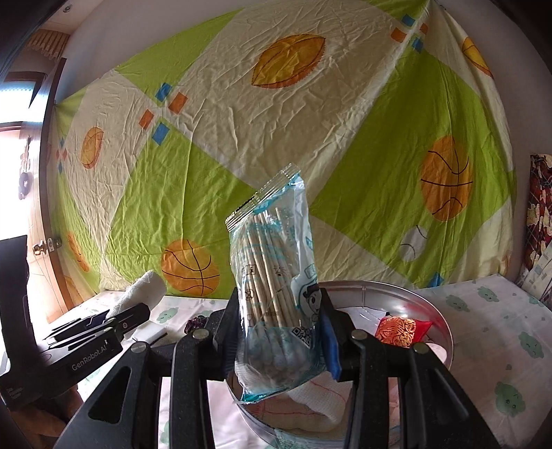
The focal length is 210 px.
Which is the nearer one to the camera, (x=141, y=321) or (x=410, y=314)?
(x=141, y=321)

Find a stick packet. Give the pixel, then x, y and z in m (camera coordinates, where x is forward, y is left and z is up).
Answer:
(276, 283), at (0.097, 0.000, -0.028)

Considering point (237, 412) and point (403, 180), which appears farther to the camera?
point (403, 180)

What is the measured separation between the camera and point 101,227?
452mm

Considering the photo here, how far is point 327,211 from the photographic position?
37.0cm

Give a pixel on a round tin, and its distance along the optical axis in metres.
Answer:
[413,297], 0.243 metres

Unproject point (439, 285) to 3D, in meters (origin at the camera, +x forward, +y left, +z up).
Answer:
(0.345, -0.351, -0.125)

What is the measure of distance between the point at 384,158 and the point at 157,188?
446mm

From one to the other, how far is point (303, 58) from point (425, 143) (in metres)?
0.273

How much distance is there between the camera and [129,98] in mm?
368

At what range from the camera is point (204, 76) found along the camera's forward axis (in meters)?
0.333

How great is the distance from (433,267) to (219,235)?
43.5cm

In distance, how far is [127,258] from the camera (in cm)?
45.4

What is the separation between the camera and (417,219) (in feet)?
1.104

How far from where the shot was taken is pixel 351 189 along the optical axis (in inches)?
13.93

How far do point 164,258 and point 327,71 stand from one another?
0.500 m

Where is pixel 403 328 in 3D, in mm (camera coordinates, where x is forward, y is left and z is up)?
(204, -157, -125)

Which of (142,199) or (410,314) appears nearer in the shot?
(410,314)

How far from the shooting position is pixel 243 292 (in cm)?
10.0
